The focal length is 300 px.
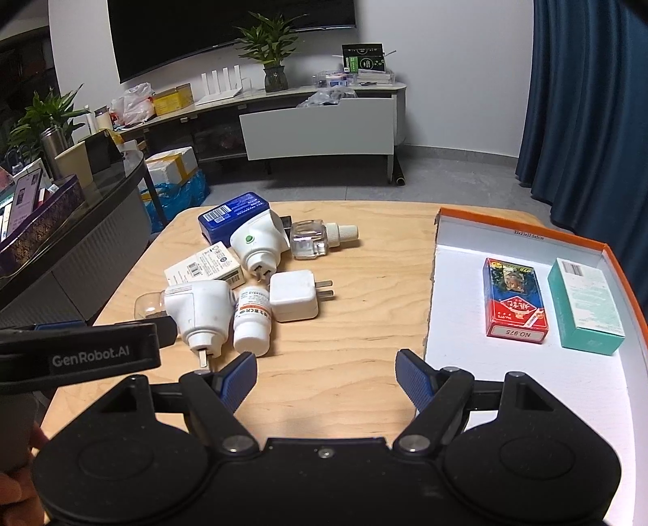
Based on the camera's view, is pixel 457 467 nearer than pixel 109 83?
Yes

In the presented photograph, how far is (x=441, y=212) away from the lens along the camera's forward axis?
0.987 feet

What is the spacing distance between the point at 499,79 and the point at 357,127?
87.2cm

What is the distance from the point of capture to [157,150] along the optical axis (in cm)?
122.7

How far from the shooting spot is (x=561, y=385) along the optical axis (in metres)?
0.18

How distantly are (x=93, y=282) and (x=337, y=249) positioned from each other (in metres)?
0.50

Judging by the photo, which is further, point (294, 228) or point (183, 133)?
point (183, 133)

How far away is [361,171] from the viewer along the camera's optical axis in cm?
137.4

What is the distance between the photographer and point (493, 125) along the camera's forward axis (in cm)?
125.3

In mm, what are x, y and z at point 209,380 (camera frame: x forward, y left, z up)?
(93, 40, -32)

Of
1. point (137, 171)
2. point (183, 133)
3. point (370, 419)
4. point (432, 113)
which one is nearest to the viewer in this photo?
point (370, 419)

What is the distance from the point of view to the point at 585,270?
233 mm

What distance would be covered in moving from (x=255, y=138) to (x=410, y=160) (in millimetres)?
827

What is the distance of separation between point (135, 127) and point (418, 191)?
1388mm

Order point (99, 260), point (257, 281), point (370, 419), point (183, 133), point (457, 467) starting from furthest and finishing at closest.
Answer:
point (183, 133), point (99, 260), point (257, 281), point (370, 419), point (457, 467)

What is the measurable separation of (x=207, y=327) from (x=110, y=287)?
0.47 meters

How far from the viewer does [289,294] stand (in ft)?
0.83

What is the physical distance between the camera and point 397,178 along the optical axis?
1.25 m

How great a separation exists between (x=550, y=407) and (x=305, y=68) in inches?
63.26

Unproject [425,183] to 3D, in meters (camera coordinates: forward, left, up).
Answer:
(1.268, -0.451, 0.461)

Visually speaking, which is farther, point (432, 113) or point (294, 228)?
point (432, 113)

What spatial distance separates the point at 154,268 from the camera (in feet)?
1.14

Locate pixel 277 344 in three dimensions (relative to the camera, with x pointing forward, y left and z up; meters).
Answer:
(0.249, 0.041, -0.050)
